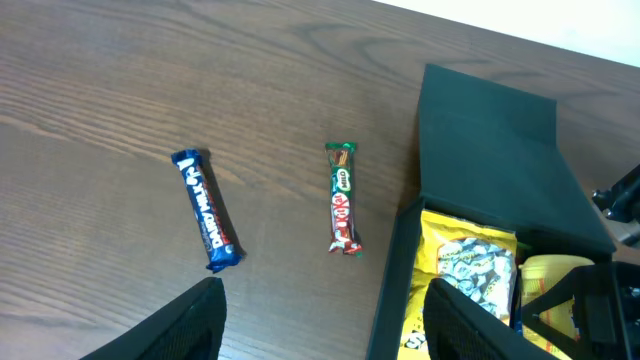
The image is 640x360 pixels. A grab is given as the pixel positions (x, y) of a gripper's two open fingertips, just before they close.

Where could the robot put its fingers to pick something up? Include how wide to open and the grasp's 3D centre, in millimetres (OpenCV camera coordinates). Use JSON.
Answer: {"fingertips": [[187, 216], [226, 202]], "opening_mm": 45, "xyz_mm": [-131, 33, 368]}

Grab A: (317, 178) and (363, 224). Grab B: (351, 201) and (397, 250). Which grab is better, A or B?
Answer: A

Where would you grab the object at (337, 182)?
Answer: [[321, 199], [357, 199]]

